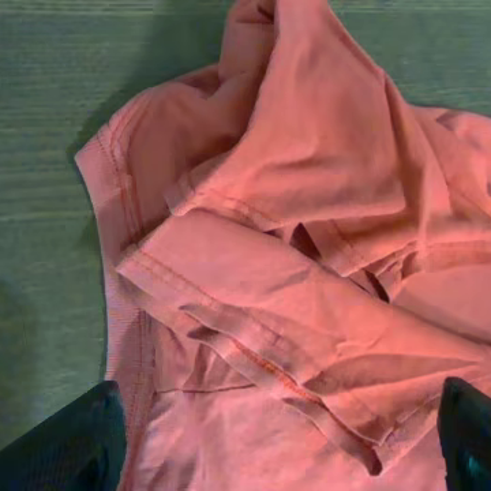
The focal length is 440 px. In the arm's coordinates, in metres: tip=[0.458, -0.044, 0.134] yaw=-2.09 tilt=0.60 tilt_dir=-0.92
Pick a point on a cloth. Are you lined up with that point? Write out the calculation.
Cloth: at (367, 246)
Spot straight below the gripper: (216, 336)
Error right in the image ≈ 0.077 m
Error up in the image ≈ 0.046 m
Image right, in the arm's axes = (cos(yaw), sin(yaw)) = (cos(-2.09), sin(-2.09)) = (-0.496, -0.868)
Image up, in the arm's axes = (-sin(yaw), cos(yaw)) = (0.868, -0.496)
Move = error right × image right + error up × image up = 0.077 × (-0.496, -0.868) + 0.046 × (0.868, -0.496) = (0.002, -0.090) m
Goal = tip + move = (0.458, -0.044) + (0.002, -0.090) = (0.460, -0.134) m
Distance to move = √(0.002² + (-0.090)²) = 0.090 m
Lined up (within 0.02 m)? 0.090 ≥ 0.02, so no
